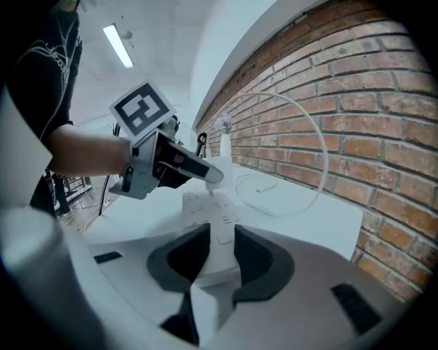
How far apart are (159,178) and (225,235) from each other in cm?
13.0

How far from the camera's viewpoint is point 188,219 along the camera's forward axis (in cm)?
13.7

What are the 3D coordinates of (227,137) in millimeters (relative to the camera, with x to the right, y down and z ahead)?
(50, -247, 645)

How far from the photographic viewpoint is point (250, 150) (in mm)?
599

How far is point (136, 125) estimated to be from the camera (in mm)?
92

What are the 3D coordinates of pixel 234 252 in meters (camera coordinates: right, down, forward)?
(0.016, 0.085, 0.097)

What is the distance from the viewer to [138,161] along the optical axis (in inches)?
4.20

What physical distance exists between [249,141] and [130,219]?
2.102 feet

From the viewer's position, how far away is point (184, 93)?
7.850 ft

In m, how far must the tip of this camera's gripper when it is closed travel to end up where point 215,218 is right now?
0.032

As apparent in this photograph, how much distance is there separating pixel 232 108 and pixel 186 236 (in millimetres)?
901

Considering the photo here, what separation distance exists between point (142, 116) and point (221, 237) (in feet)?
0.559

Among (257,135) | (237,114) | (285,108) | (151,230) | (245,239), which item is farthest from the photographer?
(237,114)

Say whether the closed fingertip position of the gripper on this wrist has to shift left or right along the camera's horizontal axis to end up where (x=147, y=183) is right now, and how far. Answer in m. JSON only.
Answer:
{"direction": "left", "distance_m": 0.101}

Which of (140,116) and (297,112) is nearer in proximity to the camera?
(140,116)

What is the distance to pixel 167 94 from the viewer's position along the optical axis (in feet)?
7.355

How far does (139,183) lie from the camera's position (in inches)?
5.13

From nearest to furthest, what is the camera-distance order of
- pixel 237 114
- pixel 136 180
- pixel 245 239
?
pixel 245 239, pixel 136 180, pixel 237 114

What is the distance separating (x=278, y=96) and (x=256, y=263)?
0.547 metres

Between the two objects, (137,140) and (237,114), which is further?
(237,114)

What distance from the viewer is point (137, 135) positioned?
0.095m

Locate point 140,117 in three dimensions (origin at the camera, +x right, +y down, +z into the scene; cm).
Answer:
(-9.1, -6.7, 9.3)

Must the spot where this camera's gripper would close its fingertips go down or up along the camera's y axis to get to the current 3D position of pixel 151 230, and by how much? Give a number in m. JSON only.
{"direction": "down", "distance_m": 0.047}

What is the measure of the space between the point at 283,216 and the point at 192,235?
0.185 metres

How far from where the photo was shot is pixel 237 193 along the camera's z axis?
294 mm

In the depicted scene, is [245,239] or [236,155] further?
[236,155]

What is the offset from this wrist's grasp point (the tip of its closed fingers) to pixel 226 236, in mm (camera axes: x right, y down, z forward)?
(15, 21, 7)
